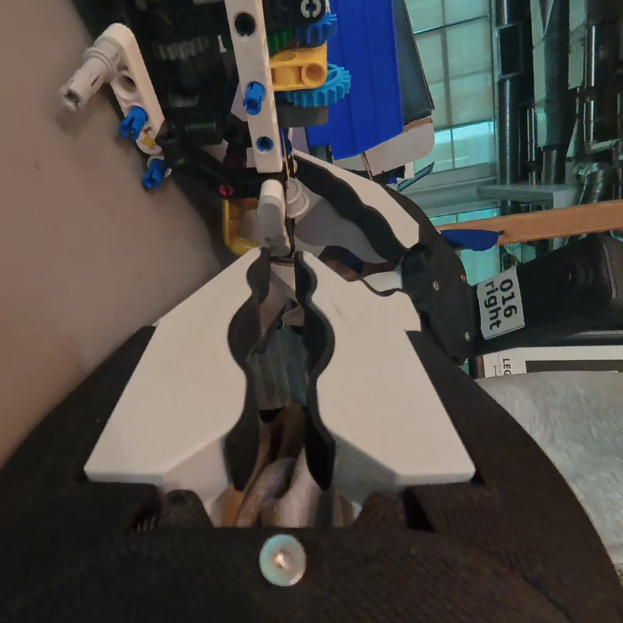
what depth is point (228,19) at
approximately 0.10m

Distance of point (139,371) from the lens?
approximately 0.08m

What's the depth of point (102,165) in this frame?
approximately 0.10m

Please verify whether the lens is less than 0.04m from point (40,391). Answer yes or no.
no

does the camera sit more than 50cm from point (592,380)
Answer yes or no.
no

